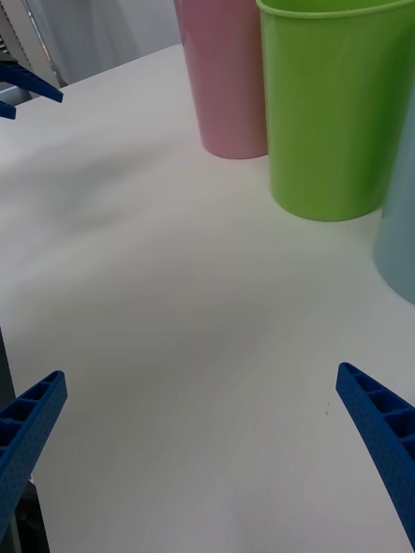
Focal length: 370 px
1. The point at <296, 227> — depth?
17.6 in
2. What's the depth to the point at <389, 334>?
13.4 in
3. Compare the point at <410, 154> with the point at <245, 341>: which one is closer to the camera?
the point at <410, 154>
